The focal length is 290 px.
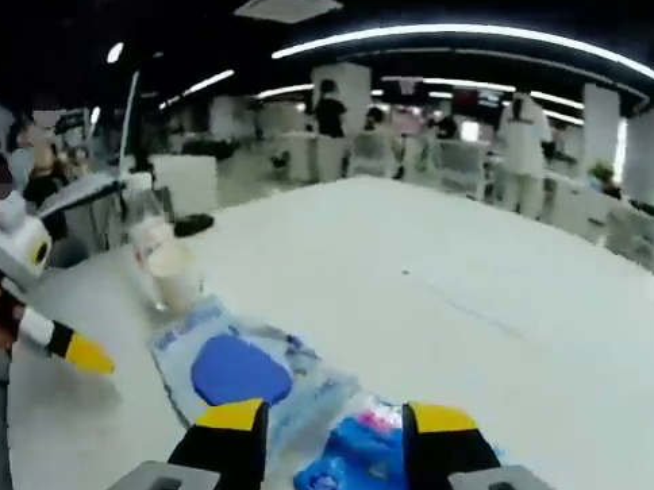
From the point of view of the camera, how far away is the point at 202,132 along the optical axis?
4556 mm

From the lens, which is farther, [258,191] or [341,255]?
[258,191]

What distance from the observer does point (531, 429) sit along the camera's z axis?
17.1cm

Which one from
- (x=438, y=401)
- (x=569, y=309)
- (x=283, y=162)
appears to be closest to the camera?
(x=438, y=401)

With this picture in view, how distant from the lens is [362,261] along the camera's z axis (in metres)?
0.47

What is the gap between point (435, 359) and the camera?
0.882ft

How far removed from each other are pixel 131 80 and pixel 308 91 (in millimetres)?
5187

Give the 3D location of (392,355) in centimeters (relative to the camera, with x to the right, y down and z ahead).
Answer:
(6.9, 11.5, 27.6)

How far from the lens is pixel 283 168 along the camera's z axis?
14.828 ft

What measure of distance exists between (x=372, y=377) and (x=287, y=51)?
526.4 centimetres

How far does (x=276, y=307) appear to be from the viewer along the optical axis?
350 millimetres

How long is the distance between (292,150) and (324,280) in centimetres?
408.3

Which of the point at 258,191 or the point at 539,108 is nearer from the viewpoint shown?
the point at 539,108

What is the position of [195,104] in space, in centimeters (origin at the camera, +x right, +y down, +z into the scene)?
(-233.3, -256.0, 429.1)

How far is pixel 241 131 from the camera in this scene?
192.54 inches

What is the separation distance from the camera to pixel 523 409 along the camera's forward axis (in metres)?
0.19

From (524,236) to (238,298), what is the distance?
694mm

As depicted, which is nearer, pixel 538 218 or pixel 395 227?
pixel 395 227

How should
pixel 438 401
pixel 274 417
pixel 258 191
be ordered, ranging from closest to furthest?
pixel 274 417
pixel 438 401
pixel 258 191

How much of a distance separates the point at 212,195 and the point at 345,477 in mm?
2112

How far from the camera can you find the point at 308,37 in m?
3.65

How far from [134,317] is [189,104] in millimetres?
5205

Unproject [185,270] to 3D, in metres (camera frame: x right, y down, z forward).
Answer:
(-0.151, 0.025, 0.279)
